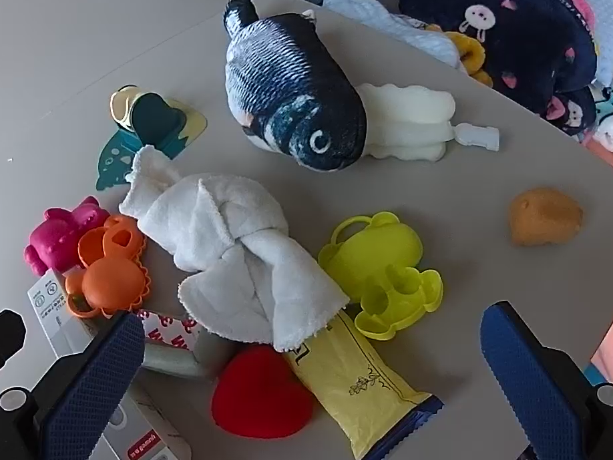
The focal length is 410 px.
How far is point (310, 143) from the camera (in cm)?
22.4
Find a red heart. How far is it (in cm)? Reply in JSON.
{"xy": [258, 401], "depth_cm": 17.2}
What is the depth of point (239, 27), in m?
0.338
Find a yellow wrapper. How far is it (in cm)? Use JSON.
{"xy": [376, 407], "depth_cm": 16.4}
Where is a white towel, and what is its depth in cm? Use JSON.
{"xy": [254, 287], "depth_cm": 19.2}
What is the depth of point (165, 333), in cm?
20.3
